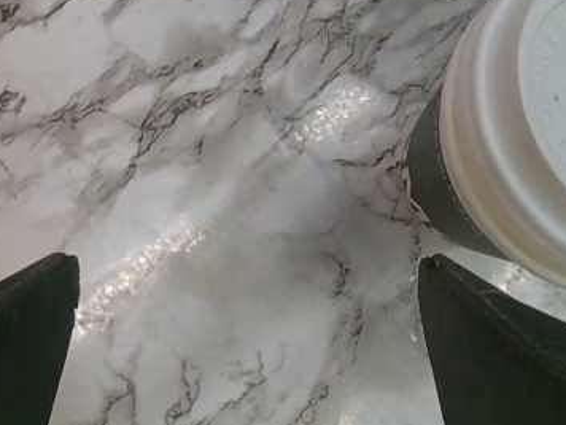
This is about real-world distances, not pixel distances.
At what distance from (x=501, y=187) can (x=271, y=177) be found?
13.4 centimetres

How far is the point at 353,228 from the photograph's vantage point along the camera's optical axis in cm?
27.3

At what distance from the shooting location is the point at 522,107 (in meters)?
0.146

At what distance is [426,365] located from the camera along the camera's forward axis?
271 millimetres

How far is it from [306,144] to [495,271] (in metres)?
0.100

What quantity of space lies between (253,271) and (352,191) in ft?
0.181

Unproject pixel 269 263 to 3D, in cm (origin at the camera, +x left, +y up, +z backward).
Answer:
(0.6, -2.2, -27.1)

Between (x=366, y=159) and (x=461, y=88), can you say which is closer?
(x=461, y=88)

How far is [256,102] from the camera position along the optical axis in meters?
0.274

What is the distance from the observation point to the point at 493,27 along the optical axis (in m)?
0.157

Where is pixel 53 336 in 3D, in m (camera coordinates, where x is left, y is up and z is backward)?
(0.049, -0.026, -0.133)

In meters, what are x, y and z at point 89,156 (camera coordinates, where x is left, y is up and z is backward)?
(0.084, 0.024, -0.269)

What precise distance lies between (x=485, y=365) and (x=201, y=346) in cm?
17.8

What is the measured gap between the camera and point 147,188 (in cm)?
27.0

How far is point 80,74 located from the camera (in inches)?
10.67

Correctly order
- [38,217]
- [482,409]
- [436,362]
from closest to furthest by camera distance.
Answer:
[482,409], [436,362], [38,217]

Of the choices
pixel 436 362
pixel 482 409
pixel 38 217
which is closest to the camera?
pixel 482 409

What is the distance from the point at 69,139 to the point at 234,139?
0.237 ft

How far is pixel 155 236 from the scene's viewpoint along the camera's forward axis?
0.881 ft

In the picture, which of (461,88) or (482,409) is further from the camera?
(461,88)

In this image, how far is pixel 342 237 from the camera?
273mm

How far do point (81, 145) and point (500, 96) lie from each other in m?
0.183

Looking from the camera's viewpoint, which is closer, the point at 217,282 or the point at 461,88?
the point at 461,88
